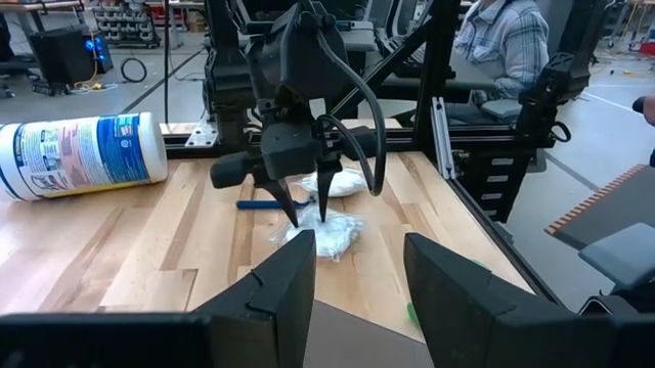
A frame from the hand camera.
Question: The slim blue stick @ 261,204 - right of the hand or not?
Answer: no

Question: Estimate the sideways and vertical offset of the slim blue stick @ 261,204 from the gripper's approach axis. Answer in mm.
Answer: left by 110 millimeters, down by 130 millimeters

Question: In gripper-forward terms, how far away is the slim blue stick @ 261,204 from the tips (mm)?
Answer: approximately 339 millimeters

